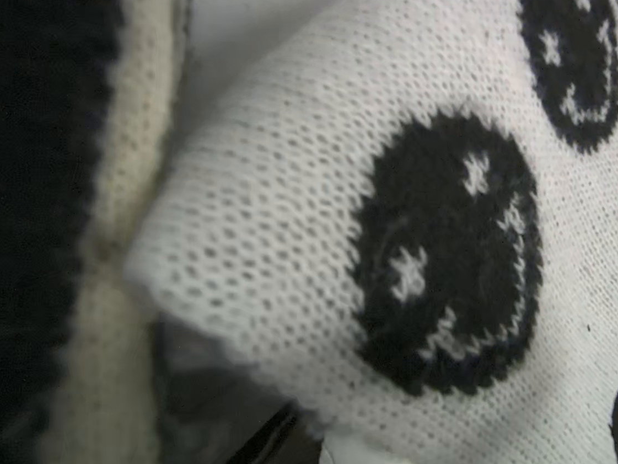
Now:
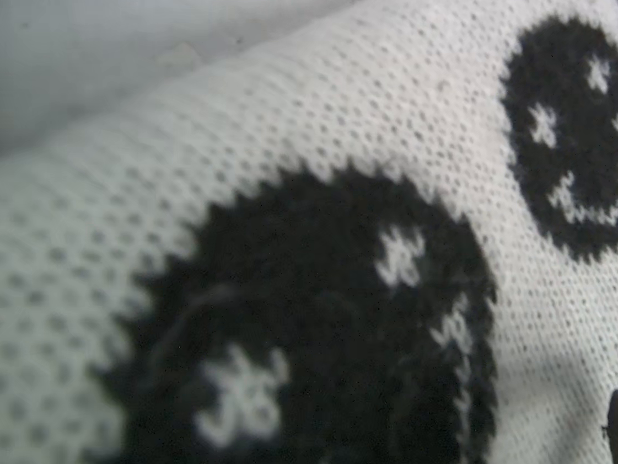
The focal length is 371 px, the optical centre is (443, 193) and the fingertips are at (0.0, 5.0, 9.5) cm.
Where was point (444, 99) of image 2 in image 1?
[483, 41]
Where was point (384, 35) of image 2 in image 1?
out of view
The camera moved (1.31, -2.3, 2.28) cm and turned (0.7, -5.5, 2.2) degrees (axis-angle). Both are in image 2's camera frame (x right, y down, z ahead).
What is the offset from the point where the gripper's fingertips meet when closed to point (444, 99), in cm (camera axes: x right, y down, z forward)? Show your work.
Same point in image 1: (483, 41)
Lens distortion: small, but non-square pixels can throw off triangulation
Estimated depth ≈ 8.7 cm
Right of the camera = (x - centre x) · depth / focal length = (444 - 443) · 8.7 / 371 = 0.0 cm
Down from the camera = (y - centre y) · depth / focal length = (99 - 193) · 8.7 / 371 = -2.2 cm
Offset = (right, down, depth) - fingertips = (0.0, -2.2, 8.7) - (0.0, 5.0, 9.5) = (0.0, -7.2, -0.8) cm
Between the fingers? no
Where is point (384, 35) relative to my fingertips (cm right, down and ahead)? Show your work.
Same point in image 1: out of view, so can't triangulate
Estimated depth ≈ 8.3 cm
Right of the camera ≈ -1.3 cm
Down from the camera ≈ -3.3 cm
Offset = (right, down, depth) - fingertips = (-1.3, -3.3, 8.3) - (0.0, 5.0, 9.5) = (-1.3, -8.3, -1.2) cm
Between the fingers? no
